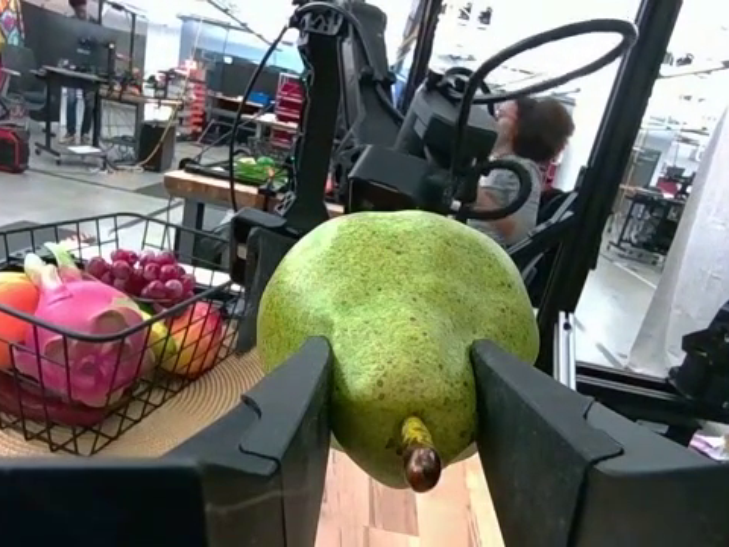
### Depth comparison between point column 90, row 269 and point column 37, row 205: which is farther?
Point column 37, row 205 is further.

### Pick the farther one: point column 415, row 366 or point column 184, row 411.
I'd go with point column 184, row 411.

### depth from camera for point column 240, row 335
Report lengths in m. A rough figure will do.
It's roughly 0.60m from the lens.

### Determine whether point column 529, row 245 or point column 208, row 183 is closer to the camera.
Point column 529, row 245.

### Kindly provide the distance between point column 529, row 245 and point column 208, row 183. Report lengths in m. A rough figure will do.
Roughly 1.25m in a straight line.

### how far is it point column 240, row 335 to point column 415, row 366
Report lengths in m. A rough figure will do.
That's roughly 0.53m.

